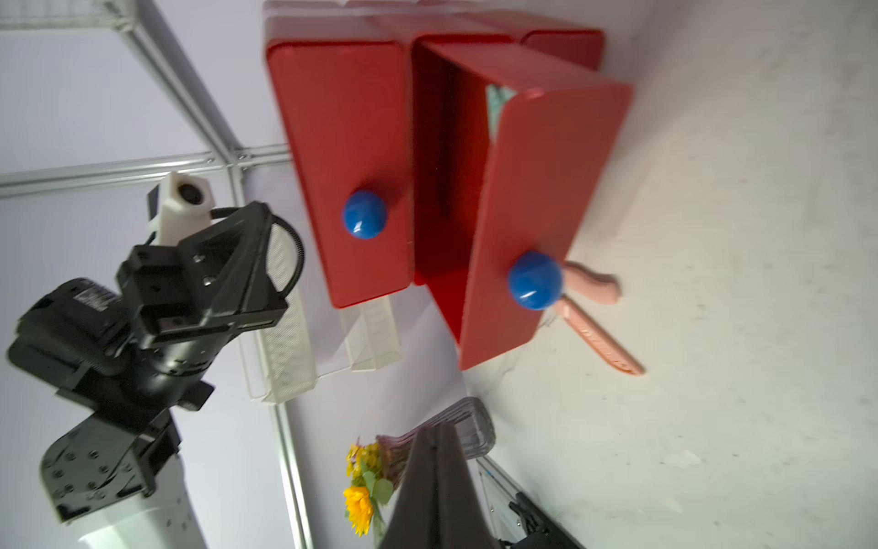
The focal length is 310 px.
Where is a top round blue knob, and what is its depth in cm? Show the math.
Position in the image: (364, 216)
Edge pixels: (343, 215), (386, 215)
Size in pixels = 386 - 343 = 43 px
True size ~ 3.0 cm
Distance from the camera = focal length * true size / size in pixels = 310 * 3.0 / 43 = 21.6 cm
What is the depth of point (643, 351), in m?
0.245
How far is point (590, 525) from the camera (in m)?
0.360
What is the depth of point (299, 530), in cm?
61.7
